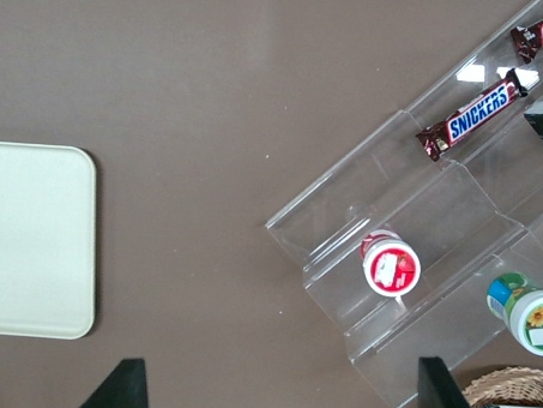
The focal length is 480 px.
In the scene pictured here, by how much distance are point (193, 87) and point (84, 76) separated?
137mm

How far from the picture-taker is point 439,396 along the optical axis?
113 millimetres

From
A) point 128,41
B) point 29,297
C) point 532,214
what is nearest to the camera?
point 532,214

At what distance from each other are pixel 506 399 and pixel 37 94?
2.279 feet

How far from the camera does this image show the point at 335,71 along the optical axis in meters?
0.58

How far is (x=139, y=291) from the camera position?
25.39 inches

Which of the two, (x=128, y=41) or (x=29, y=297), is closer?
(x=128, y=41)

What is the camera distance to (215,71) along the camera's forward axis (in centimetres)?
59.6

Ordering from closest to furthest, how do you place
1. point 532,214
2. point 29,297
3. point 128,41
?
1. point 532,214
2. point 128,41
3. point 29,297

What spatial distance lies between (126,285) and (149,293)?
3.2 cm

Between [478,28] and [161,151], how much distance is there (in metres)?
0.42

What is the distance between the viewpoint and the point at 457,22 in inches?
21.83

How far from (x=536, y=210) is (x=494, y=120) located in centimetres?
12.0

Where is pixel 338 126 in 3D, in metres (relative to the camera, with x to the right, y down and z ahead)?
(0.084, -0.096, 0.587)

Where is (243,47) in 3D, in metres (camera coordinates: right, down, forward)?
(-0.033, -0.193, 0.588)

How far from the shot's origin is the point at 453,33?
556 millimetres

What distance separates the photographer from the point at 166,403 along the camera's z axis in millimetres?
667

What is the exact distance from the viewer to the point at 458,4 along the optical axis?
55.2cm

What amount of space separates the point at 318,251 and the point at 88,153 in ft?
1.04

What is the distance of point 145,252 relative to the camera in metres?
0.64

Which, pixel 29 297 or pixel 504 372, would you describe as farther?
pixel 29 297

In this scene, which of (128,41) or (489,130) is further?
(128,41)

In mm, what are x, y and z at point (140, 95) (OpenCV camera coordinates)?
(-162, -136, 612)
